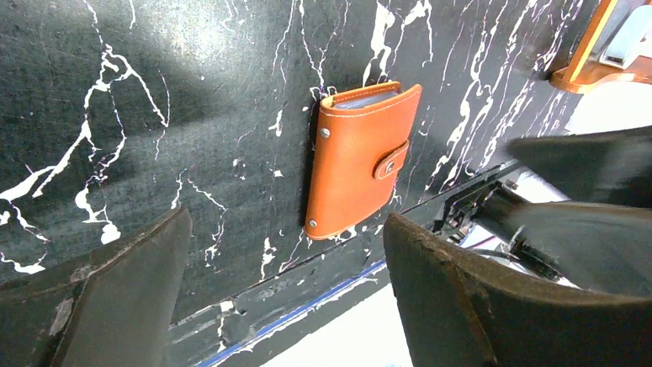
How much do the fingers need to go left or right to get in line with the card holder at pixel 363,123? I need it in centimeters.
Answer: 4.6 centimeters to the right.
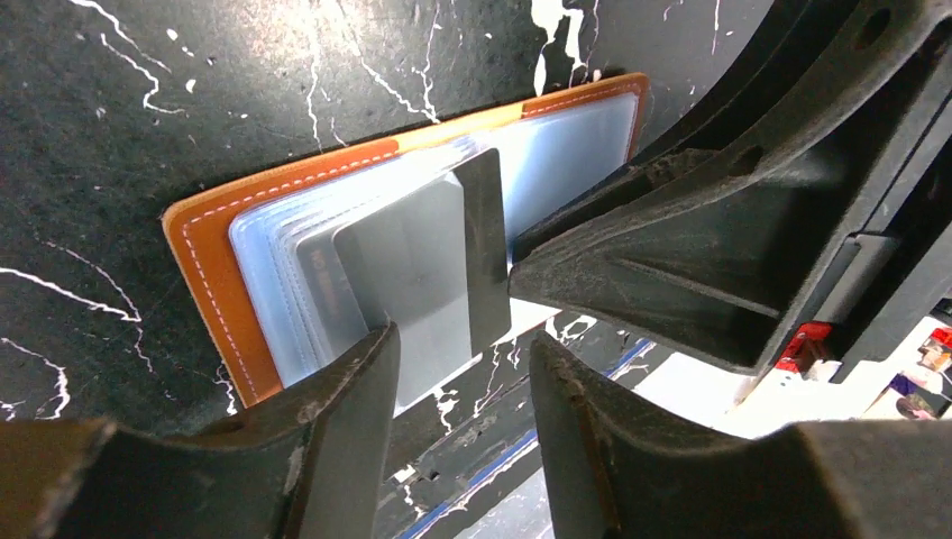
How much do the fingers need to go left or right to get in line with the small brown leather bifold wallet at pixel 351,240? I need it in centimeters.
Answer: 2.8 centimeters to the left.
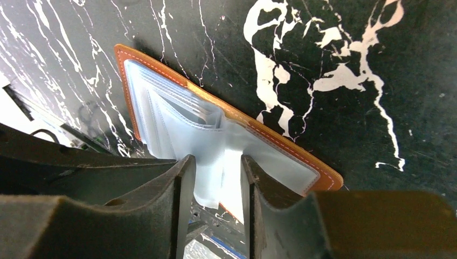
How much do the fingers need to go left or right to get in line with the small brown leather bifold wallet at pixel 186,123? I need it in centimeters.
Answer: 2.0 centimeters to the left.
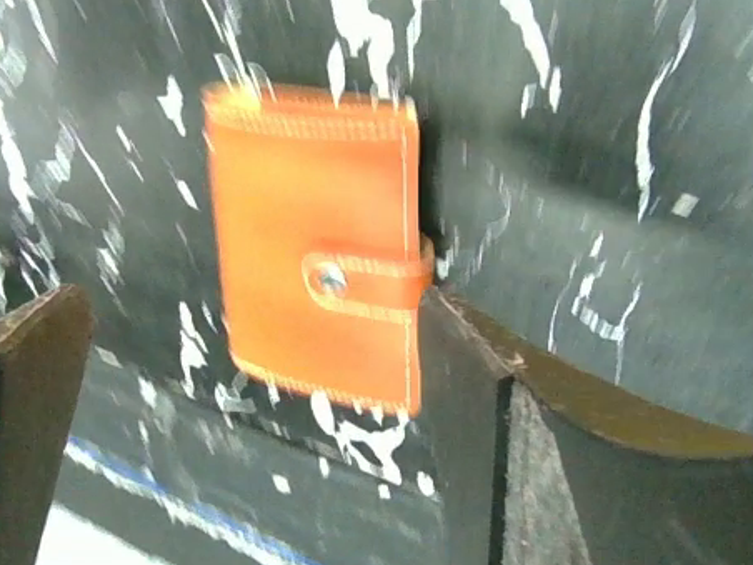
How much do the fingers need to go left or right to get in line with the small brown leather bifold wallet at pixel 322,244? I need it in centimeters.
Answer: 2.0 centimeters to the right.
